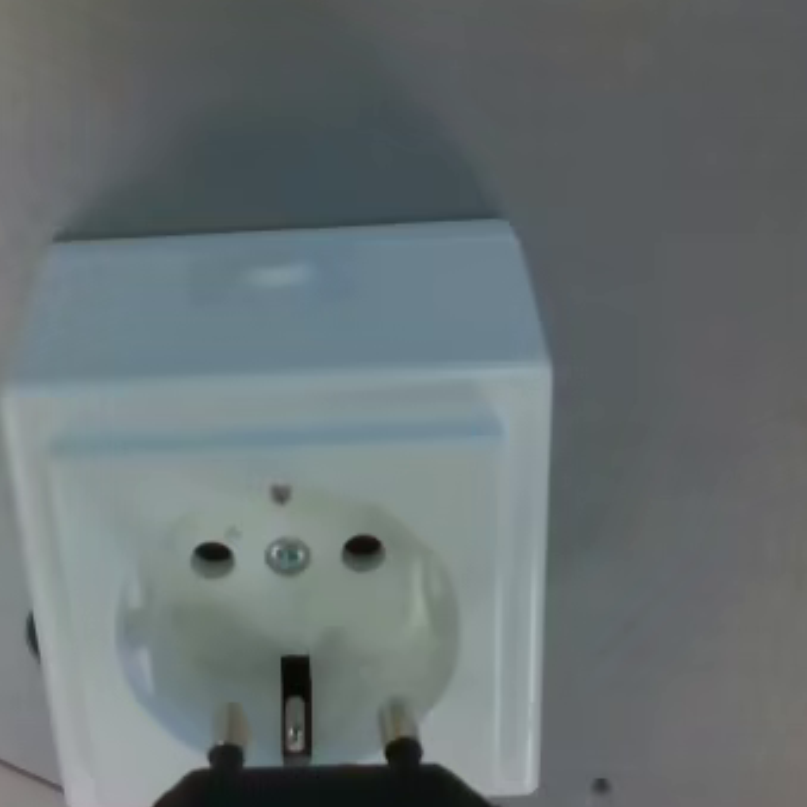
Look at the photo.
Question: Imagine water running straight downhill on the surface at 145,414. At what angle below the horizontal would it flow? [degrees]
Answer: 31 degrees

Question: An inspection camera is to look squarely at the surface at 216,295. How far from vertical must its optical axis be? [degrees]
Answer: 87 degrees

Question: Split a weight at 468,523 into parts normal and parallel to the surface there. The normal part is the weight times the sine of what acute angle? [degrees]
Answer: 88 degrees

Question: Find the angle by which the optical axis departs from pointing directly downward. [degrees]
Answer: 25 degrees

